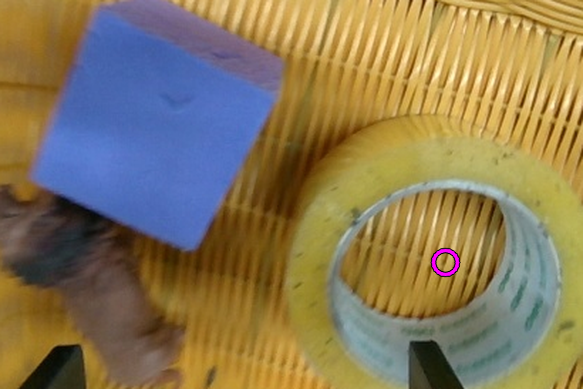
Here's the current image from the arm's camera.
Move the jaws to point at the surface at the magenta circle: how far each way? 82 mm to the right, 2 mm up.
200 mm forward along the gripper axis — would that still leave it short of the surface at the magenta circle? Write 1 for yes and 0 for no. 0
